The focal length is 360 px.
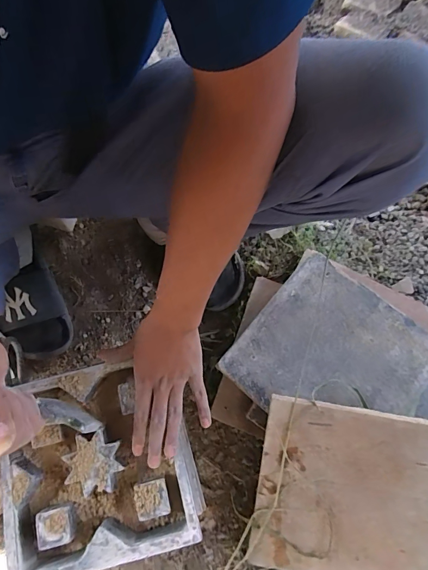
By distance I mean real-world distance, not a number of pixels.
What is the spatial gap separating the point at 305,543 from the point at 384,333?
316 mm

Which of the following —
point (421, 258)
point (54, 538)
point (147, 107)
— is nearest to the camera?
point (147, 107)

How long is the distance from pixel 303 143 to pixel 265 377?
13.79 inches

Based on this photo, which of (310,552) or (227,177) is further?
(310,552)

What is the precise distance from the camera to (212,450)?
1.852ft

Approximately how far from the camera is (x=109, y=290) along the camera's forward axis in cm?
64.5

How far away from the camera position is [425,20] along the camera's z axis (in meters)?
0.80

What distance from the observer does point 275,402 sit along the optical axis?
477 millimetres

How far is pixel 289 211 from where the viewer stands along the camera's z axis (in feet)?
1.16

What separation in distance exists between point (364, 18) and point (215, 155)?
77.5 centimetres

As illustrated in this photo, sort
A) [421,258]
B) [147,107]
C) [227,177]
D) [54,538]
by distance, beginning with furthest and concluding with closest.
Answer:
[421,258] > [54,538] > [147,107] > [227,177]

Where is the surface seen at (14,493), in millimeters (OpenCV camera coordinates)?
(-244, 254, 419)

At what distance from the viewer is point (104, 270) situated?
25.74 inches

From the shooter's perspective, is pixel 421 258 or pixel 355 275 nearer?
pixel 355 275

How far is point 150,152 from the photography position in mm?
395

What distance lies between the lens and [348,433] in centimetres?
47.3

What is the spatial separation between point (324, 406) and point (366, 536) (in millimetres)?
185

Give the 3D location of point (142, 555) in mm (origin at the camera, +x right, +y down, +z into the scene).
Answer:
(-83, 309, 405)

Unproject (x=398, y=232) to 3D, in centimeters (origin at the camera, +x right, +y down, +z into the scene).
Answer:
(33.8, -9.7, 68.3)

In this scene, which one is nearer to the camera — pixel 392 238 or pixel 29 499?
pixel 29 499

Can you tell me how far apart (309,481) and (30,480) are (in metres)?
0.36

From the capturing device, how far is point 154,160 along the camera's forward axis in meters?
0.40

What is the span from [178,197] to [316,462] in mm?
390
